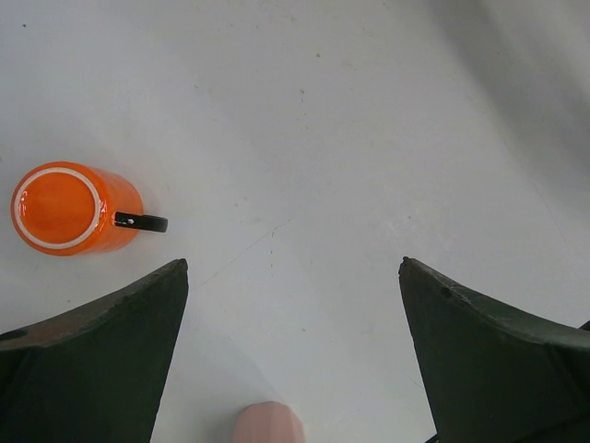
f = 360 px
(1) Looking at the orange mug seen at <72, 208>, how wide is it? Tell me briefly.
Solution: 7.4 centimeters wide.
(2) Q: distance between the handle seen at <154, 223> and the orange mug seen at <72, 208>? Answer in a sentence.
Solution: The distance is about 7.0 centimeters.
(3) How far into the scene is the orange mug seen at <72, 208>, counting from the camera? Tell me briefly.
Solution: 30.9 centimeters from the camera.
(4) Guess how far the handle seen at <154, 223> is from the lens. Tell me briefly.
Solution: 34.8 centimeters from the camera.
